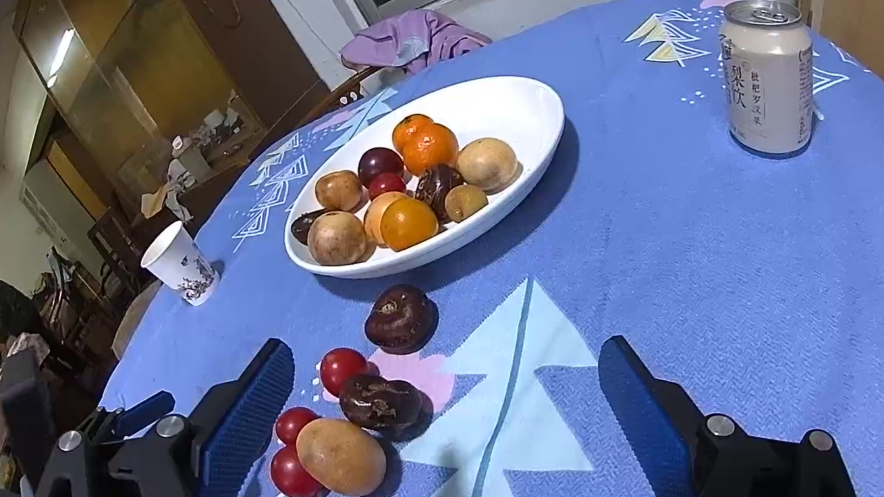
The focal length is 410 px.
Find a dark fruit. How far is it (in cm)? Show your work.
Pixel: (403, 317)
Edge pixels: (380, 347), (423, 293)
Span in the image = √((423 − 380)² + (347 − 293)²) = 69 px
Actual span ≈ 4.1 cm
Distance = focal length × actual span / span in the image = 410 × 4.1 / 69 = 24.4 cm
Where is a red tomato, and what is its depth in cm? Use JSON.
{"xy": [293, 418], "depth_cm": 20.0}
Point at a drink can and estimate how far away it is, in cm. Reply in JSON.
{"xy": [765, 41], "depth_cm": 15.5}
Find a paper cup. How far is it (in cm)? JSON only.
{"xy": [172, 258], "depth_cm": 37.1}
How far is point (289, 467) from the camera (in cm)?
17.2
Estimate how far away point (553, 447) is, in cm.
15.4
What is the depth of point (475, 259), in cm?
26.2
